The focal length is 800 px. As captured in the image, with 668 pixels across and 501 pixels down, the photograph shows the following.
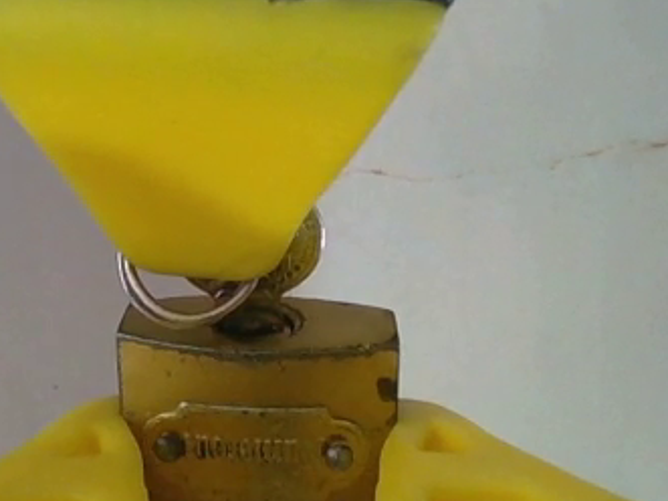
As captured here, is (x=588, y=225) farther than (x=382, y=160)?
No

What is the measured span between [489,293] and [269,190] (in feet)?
0.512

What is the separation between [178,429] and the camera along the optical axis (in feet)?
0.278

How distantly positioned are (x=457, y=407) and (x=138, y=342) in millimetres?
147

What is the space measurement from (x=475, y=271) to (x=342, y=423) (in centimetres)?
13.9

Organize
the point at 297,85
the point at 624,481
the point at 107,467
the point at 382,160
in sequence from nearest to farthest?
the point at 297,85, the point at 107,467, the point at 624,481, the point at 382,160

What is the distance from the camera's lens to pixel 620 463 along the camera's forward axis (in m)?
0.201

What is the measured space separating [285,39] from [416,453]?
47mm

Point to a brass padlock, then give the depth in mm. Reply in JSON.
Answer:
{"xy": [257, 433], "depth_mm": 82}

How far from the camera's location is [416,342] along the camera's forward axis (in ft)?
0.726

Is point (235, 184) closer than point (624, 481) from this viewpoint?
Yes

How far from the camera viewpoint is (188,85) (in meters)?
0.054

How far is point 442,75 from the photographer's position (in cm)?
22.3

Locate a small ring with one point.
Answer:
(178,291)

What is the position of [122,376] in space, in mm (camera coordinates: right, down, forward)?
(-22, 13, 83)

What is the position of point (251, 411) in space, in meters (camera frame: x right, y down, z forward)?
(-0.008, 0.016, 0.082)

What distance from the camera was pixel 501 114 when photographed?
0.216 m

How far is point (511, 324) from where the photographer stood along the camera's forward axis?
0.212 meters

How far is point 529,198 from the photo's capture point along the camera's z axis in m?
0.212

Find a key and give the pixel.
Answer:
[299, 257]
